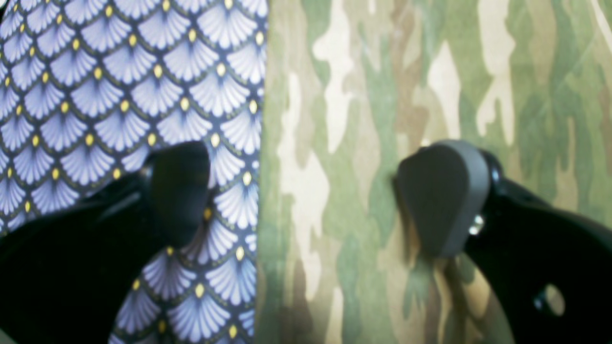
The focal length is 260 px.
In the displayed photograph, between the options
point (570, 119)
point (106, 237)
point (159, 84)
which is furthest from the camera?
point (159, 84)

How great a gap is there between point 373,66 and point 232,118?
0.256ft

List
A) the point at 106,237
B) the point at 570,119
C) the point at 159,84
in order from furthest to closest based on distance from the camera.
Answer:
1. the point at 159,84
2. the point at 570,119
3. the point at 106,237

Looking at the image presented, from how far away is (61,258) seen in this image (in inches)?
2.05

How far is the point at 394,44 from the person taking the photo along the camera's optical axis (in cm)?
13.1

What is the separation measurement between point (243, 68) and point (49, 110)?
0.13 meters

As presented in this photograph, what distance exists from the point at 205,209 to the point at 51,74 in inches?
5.28

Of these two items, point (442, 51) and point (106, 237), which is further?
point (442, 51)

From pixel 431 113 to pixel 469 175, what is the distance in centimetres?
7.1

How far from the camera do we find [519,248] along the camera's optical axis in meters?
0.06

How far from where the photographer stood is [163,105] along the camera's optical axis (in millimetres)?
145

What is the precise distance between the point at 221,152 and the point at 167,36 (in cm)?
7.7

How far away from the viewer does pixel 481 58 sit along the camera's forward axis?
0.410ft

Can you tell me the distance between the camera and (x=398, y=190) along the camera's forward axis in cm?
12.5

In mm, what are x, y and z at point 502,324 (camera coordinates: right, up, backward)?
(86, -67, -115)

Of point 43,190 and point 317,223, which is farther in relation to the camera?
point 43,190

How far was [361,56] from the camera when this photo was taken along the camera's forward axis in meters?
0.13

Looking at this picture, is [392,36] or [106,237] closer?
[106,237]

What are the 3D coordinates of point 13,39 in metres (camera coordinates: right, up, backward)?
(-0.196, 0.089, -0.166)

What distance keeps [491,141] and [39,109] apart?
256 millimetres

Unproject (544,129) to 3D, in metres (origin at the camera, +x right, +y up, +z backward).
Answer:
(0.108, 0.021, -0.119)

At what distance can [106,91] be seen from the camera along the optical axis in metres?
0.15

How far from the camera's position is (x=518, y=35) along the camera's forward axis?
124 millimetres
